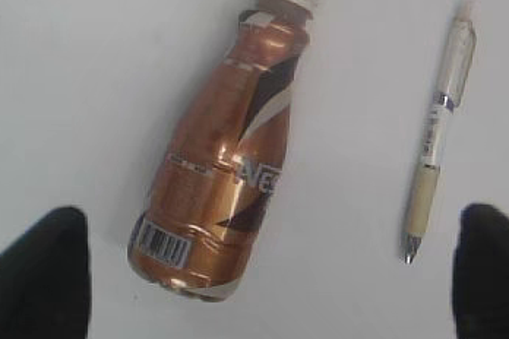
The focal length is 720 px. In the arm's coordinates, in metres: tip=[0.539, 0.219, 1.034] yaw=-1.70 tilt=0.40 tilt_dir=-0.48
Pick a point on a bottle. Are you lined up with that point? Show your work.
Bottle: pixel (192, 238)
Where the gripper would land: (198, 138)
Gap right in the image ≈ -0.002 m
Gap up in the image ≈ -0.045 m
Image right, in the arm's axes = (cos(yaw), sin(yaw)) = (cos(-1.70), sin(-1.70)) = (-0.129, -0.992)
Image up, in the arm's axes = (-sin(yaw), cos(yaw)) = (0.992, -0.129)
Move = gap right · image right + gap up · image up = -0.002 · (-0.129, -0.992) + (-0.045) · (0.992, -0.129) = (-0.044, 0.008) m
Goal = tip + move = (0.539, 0.219) + (-0.044, 0.008) = (0.495, 0.227) m
Length of the move = √((-0.044)² + 0.008²) = 0.045 m
Lined up (within 0.02 m)? 0.045 ≥ 0.02, so no
